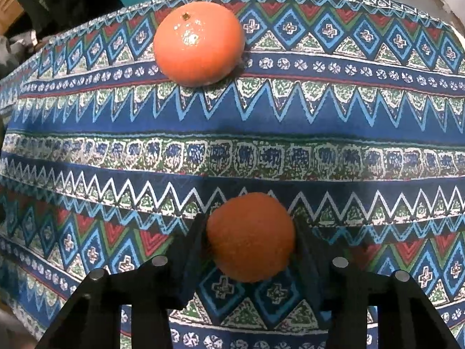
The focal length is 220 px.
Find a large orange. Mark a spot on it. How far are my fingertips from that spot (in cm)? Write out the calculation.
Where the fingertips would meet: at (250, 226), depth ≈ 12.9 cm
Large orange: at (251, 233), depth ≈ 9.3 cm
Forward = object depth - fingertip depth = 9.3 - 12.9 = -3.6 cm
Right of the fingertips ≈ 0.0 cm
Down from the fingertips ≈ -0.7 cm
Distance = √(forward² + right² + down²) = √((-3.6)² + 0.0² + (-0.7)²) = 3.7 cm
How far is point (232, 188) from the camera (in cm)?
14.2
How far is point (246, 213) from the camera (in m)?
0.10
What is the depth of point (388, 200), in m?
0.12
